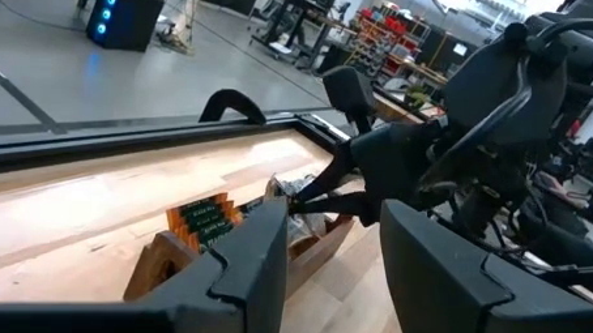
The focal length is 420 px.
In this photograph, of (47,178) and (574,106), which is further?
(47,178)

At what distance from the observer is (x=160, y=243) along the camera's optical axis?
28.0cm

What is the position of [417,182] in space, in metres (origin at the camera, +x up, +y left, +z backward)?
(-0.011, -0.084, -0.292)

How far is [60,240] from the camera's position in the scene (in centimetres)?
32.2

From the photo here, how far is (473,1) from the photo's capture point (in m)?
4.394

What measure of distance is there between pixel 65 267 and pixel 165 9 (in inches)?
156.56

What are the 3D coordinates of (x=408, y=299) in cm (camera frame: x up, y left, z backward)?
(-2.7, -2.3, -8.7)

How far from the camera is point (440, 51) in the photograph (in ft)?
14.176

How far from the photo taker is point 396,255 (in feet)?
0.304

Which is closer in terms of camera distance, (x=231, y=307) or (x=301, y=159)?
(x=231, y=307)

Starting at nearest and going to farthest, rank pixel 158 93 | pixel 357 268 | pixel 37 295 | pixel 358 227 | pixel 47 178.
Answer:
1. pixel 37 295
2. pixel 47 178
3. pixel 357 268
4. pixel 358 227
5. pixel 158 93

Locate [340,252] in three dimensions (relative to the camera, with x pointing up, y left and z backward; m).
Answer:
(-0.103, -0.053, -0.510)

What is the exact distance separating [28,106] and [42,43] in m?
0.924

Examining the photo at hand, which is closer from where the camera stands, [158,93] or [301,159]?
[301,159]

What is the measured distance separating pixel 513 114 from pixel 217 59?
4166 millimetres

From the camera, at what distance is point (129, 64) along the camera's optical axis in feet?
9.998

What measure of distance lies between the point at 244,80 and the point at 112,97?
1672 millimetres

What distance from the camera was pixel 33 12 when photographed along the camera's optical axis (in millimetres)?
3016

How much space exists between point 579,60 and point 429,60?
4.349 metres

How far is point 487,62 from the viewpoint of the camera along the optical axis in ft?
0.797

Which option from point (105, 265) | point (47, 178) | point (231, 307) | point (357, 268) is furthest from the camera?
point (357, 268)

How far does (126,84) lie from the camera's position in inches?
106.28

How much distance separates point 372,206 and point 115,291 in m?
0.197
